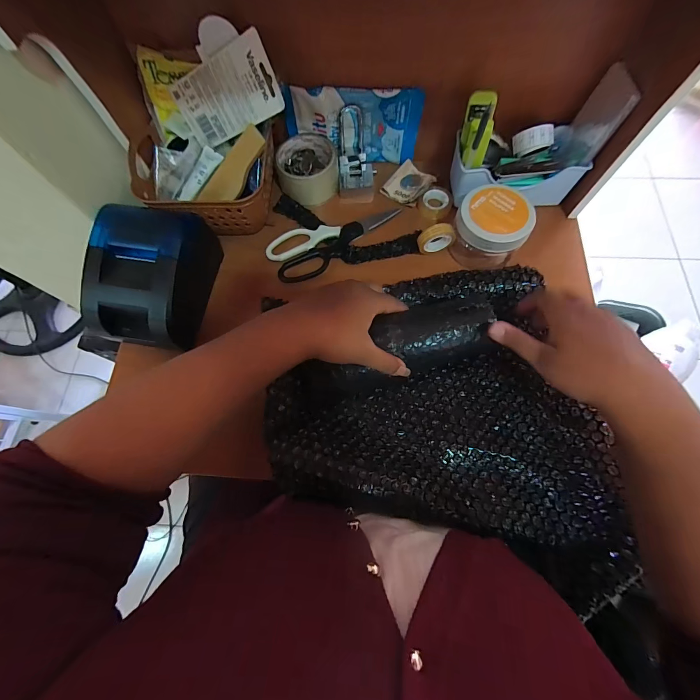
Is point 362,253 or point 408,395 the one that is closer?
point 408,395

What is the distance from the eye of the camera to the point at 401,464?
34.3 cm

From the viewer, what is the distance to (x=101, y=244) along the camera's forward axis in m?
0.364

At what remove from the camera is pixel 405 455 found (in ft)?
1.155

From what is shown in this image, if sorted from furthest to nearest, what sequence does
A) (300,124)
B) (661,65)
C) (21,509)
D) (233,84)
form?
(300,124), (233,84), (661,65), (21,509)

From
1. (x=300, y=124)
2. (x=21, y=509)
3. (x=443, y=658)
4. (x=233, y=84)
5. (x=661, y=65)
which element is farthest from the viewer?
(x=300, y=124)

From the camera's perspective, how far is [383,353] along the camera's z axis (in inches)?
12.94

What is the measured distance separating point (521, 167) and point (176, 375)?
46.0cm

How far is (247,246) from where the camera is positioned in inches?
17.79

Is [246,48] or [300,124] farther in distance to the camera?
[300,124]

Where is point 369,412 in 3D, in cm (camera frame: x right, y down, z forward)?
(2.3, 7.1, 37.4)

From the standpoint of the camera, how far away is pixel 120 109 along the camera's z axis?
37.6 centimetres

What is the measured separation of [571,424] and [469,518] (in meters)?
0.153

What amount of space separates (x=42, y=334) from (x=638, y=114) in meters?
1.672

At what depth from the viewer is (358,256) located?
0.442 metres

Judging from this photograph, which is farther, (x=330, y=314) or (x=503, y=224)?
(x=503, y=224)

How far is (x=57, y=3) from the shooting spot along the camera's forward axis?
0.301m

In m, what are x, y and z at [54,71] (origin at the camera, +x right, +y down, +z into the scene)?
(-0.286, -0.269, 0.315)

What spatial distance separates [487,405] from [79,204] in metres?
0.515

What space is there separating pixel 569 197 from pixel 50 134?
0.610 metres

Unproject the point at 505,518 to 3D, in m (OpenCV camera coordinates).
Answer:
(0.156, 0.169, 0.327)

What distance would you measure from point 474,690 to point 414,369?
26.8 cm

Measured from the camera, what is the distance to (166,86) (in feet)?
1.306
